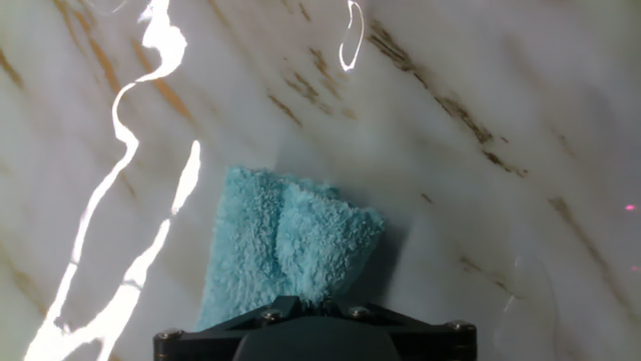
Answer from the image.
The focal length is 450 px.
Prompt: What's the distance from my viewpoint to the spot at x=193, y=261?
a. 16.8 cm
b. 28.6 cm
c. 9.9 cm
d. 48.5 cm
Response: b

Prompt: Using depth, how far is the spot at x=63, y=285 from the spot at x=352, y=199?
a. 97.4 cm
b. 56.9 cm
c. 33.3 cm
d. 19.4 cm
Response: d

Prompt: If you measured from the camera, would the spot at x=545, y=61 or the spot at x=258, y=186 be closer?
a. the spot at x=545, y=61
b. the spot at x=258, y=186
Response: b

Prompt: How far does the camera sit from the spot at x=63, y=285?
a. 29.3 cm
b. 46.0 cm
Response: a

